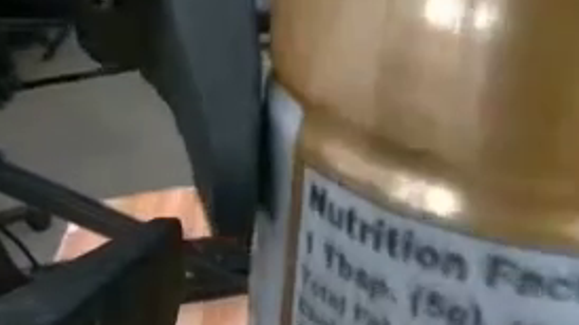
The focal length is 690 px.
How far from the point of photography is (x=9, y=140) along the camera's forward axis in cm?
276.3

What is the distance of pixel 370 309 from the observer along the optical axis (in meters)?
0.068

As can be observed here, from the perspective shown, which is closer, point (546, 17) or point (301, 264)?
point (546, 17)

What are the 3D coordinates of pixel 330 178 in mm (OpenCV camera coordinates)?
(4, 2, 67)

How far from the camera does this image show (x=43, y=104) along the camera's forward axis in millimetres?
2941

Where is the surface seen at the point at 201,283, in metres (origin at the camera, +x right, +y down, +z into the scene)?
(-0.085, 0.121, 0.699)

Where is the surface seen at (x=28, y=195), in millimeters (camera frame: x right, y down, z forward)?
(-229, 28, 629)

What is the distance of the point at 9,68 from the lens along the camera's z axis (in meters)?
3.170

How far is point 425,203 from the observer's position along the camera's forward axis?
62 millimetres

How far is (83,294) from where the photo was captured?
8.0cm

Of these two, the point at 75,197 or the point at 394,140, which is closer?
the point at 394,140

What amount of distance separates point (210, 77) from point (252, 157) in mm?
11

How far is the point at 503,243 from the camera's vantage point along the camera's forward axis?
0.195ft

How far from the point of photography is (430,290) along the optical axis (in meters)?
0.064

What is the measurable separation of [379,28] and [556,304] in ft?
0.097

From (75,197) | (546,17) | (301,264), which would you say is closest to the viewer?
(546,17)

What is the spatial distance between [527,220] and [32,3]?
11.7 centimetres

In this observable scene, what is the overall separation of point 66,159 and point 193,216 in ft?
6.163

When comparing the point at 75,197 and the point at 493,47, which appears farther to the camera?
the point at 75,197

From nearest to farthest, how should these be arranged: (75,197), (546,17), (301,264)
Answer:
(546,17)
(301,264)
(75,197)

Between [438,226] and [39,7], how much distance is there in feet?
0.361

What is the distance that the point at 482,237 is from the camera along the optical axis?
0.060 m
